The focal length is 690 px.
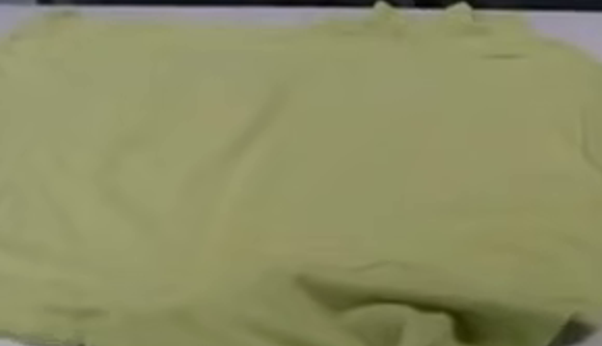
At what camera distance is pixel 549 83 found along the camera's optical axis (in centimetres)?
47.1

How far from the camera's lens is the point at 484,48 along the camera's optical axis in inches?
21.33

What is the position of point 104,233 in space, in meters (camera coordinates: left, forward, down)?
(0.097, 0.355, 0.031)

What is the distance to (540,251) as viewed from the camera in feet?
0.984

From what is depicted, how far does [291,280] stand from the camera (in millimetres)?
291

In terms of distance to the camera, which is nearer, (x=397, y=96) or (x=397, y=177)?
(x=397, y=177)

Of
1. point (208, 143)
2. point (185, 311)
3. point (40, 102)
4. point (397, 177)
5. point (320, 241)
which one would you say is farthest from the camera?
point (40, 102)

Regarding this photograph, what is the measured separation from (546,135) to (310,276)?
195 millimetres

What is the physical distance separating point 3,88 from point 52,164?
15.7cm

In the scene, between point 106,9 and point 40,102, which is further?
point 106,9

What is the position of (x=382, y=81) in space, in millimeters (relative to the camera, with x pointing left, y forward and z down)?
(-60, 500, -64)

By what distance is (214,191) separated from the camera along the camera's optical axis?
0.382 meters

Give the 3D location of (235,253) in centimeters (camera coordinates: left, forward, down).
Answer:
(3.0, 32.5, 3.8)

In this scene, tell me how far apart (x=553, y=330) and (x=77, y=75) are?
0.434 metres

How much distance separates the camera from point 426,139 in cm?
41.3

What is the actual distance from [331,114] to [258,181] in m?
0.094

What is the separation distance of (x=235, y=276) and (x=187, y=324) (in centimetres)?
3.8

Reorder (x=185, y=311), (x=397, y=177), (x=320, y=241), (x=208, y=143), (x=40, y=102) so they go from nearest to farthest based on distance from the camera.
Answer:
(x=185, y=311)
(x=320, y=241)
(x=397, y=177)
(x=208, y=143)
(x=40, y=102)

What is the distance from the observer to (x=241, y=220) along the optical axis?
35.3cm

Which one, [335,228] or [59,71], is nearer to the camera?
[335,228]

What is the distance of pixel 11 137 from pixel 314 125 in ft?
0.641

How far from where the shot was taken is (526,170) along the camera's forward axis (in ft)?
1.205

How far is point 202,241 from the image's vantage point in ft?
1.109
